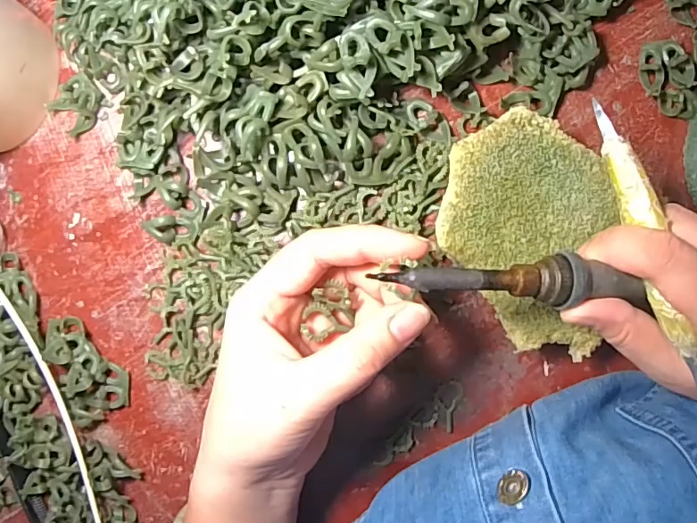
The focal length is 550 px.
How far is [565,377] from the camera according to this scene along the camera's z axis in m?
0.296

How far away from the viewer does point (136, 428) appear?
0.318m

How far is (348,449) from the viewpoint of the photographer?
0.309 meters

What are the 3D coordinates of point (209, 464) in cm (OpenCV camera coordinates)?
(-6.4, 9.4, 23.6)

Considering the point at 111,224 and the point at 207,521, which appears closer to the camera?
the point at 207,521

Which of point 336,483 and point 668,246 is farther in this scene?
point 336,483

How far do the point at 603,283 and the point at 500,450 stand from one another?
9.2 cm

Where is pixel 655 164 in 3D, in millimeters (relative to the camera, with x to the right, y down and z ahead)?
(179, -53, 282)

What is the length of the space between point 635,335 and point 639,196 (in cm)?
5.9

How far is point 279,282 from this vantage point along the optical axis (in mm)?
230

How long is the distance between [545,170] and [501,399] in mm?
133

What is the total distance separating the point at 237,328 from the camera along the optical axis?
0.235m

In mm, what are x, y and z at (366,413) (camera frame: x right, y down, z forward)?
(10, 87, 306)

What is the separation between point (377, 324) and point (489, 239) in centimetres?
7.7

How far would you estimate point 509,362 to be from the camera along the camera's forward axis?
0.299 m

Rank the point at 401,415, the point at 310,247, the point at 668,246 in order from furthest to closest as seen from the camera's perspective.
the point at 401,415, the point at 310,247, the point at 668,246

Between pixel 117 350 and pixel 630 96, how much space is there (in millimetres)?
344

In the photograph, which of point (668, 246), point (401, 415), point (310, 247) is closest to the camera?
point (668, 246)

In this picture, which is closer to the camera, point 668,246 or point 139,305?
point 668,246

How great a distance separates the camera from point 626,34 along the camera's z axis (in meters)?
0.277

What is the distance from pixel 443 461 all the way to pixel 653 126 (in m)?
0.223

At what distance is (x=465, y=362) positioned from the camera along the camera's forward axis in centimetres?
30.0

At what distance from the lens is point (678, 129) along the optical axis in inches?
11.02
